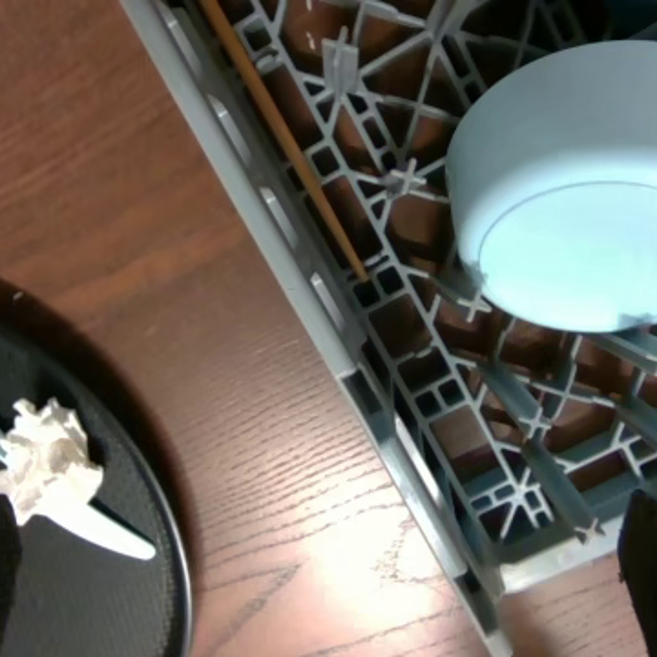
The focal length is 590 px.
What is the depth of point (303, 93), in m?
0.284
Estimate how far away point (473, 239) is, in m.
0.222
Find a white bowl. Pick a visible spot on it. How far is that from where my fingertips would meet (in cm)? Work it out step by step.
Where the fingertips would meet: at (317, 543), depth ~ 9.5 cm
White bowl: at (610, 152), depth ~ 18.3 cm
Forward = object depth - fingertip depth = 18.3 - 9.5 = 8.8 cm
Right of the fingertips ~ 9.1 cm
Down from the fingertips ~ -8.9 cm
Straight-line distance = sqrt(forward**2 + right**2 + down**2) = sqrt(8.8**2 + 9.1**2 + (-8.9)**2) = 15.5 cm
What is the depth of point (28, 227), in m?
0.322
